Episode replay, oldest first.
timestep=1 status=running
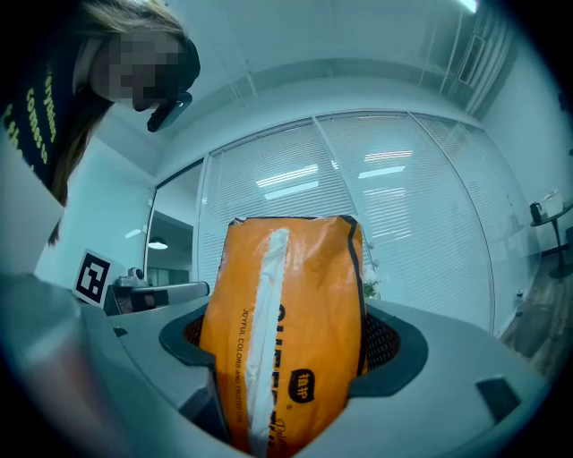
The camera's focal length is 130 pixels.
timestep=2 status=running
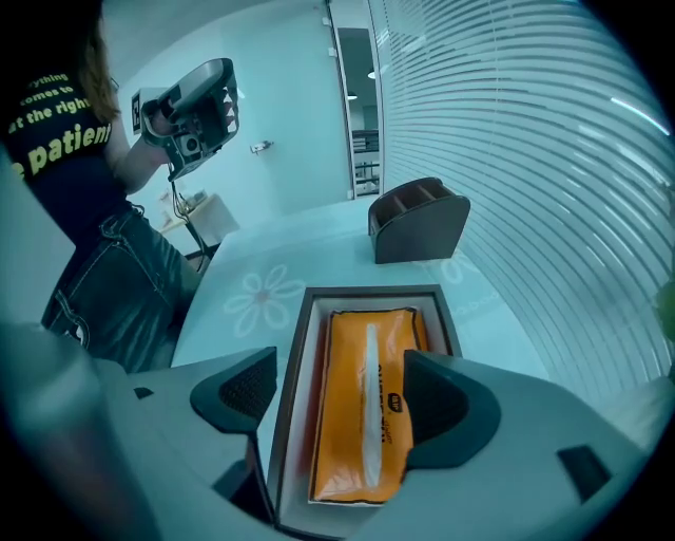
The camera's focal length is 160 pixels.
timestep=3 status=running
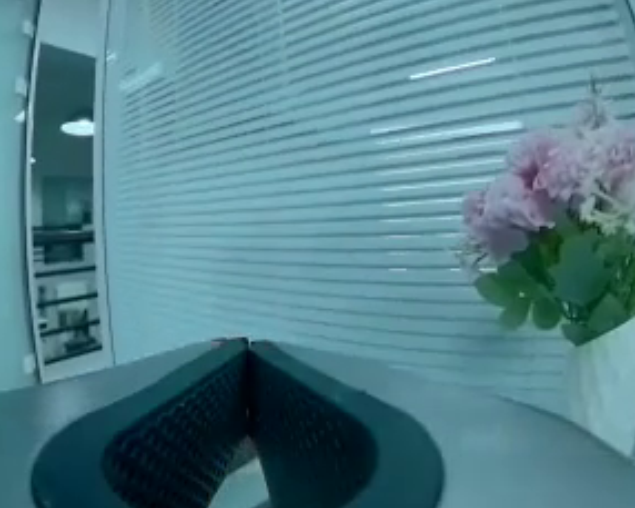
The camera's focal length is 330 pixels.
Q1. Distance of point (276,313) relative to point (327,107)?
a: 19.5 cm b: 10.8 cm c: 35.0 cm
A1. c

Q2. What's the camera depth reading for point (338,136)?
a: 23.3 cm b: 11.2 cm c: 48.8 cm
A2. c

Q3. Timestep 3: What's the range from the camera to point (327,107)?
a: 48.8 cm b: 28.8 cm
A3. a

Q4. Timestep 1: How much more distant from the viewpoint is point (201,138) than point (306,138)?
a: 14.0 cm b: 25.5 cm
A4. b

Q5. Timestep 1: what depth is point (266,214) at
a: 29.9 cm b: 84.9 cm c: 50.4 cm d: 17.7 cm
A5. b

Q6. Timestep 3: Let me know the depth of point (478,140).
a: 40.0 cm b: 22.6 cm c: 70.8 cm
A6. a

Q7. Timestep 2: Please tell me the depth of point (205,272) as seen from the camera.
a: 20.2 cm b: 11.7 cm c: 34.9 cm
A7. c

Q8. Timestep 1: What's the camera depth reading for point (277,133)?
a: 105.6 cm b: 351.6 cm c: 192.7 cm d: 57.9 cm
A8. a

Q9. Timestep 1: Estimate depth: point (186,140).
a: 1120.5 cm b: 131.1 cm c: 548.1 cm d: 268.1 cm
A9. b

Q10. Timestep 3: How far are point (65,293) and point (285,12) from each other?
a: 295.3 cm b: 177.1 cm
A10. b

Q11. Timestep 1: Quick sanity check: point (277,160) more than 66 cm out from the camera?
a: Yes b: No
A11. a

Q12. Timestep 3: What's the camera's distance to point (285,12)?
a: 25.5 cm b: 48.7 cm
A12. b

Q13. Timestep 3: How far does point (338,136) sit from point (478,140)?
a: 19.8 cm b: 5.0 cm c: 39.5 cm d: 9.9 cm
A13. a

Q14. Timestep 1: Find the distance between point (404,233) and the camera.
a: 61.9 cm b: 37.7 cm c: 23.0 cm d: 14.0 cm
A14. a

